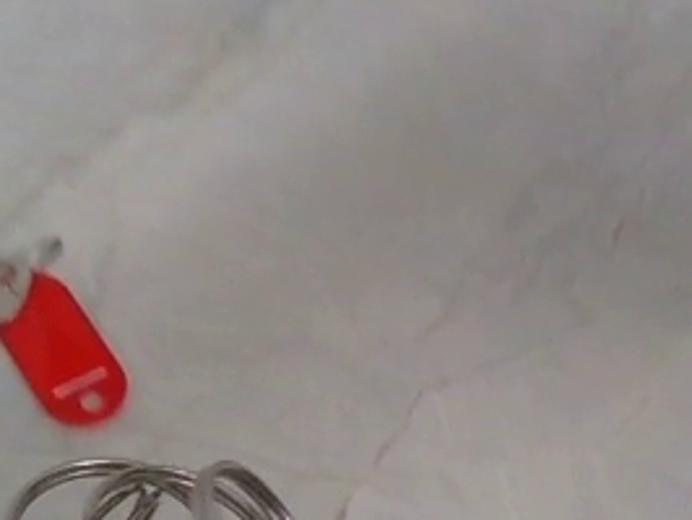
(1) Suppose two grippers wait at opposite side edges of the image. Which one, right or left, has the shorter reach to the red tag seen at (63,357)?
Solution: Left
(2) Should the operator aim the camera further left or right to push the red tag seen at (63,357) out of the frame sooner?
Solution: Right
